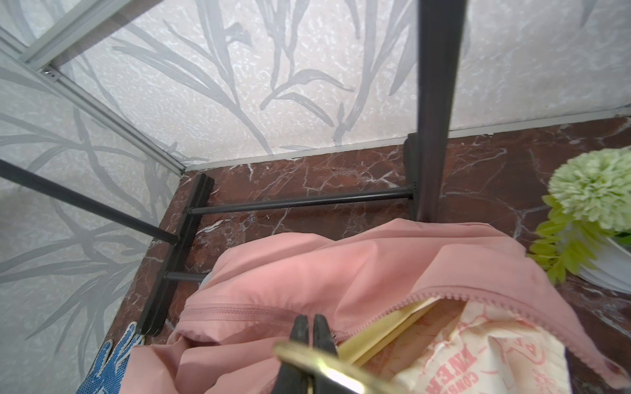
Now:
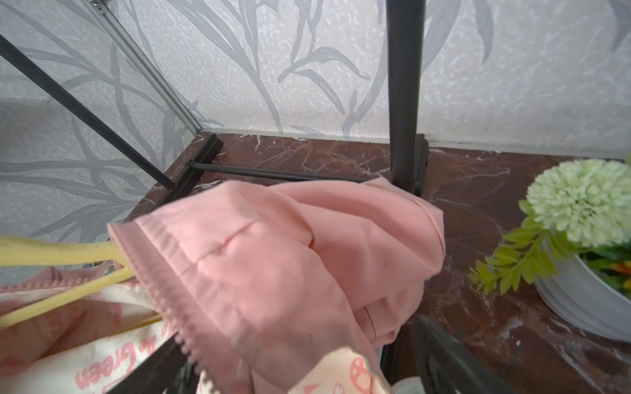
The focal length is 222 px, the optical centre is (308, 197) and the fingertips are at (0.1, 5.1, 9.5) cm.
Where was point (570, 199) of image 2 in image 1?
[598, 193]
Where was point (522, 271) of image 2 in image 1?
[565, 264]
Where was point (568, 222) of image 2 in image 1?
[599, 213]
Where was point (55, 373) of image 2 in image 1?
out of view
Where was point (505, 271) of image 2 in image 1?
[549, 267]
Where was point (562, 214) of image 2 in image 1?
[593, 207]
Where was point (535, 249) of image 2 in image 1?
[571, 241]
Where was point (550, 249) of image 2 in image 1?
[584, 236]
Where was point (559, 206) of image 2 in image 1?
[588, 200]
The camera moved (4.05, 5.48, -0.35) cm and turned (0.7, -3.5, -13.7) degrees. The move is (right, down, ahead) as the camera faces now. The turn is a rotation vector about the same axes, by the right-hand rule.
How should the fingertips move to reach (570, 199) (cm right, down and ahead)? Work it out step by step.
In image 1: (598, 193)
Lens distortion: small
Without the rotation = (598, 193) rotated by (-0.7, 3.5, 13.7) degrees = (630, 272)
Disparity in y = 272 - 199 = 73 px
Pixels from centre = 272 - 197 = 75 px
Depth = (focal length * move down - pixels from centre * move ahead) / disparity = (222 * 5.48 - 75 * (-0.35)) / 73 = (1216.56 - (-26.25)) / 73 = 1242.81 / 73 = 17.0 cm
Right of the camera = (x - centre x) * depth / focal length = (570 - 308) * 17.0 / 222 = 20.1 cm
Down from the camera = (y - centre y) * depth / focal length = (199 - 197) * 17.0 / 222 = 0.2 cm
From the fingertips = (right, down, depth) - fingertips = (20.1, 0.2, 17.0) - (0.1, 5.1, 9.5) = (20.0, -4.9, 7.5) cm
Is that point where the fingertips would close? no
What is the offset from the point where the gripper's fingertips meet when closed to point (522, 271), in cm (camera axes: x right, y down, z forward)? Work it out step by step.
In image 1: (565, 264)
Lens distortion: small
Without the rotation = (565, 264) rotated by (-0.7, 3.5, 13.7) degrees = (574, 338)
Disparity in y = 338 - 271 = 67 px
Pixels from centre = 338 - 197 = 141 px
Depth = (focal length * move down - pixels from centre * move ahead) / disparity = (222 * 5.48 - 141 * (-0.35)) / 67 = (1216.56 - (-49.35)) / 67 = 1265.91 / 67 = 18.9 cm
Right of the camera: about 18.3 cm
Down from the camera: about 5.9 cm
From the fingertips = (right, down, depth) - fingertips = (18.3, 5.9, 18.9) - (0.1, 5.1, 9.5) = (18.2, 0.8, 9.4) cm
Is that point where the fingertips would close? no
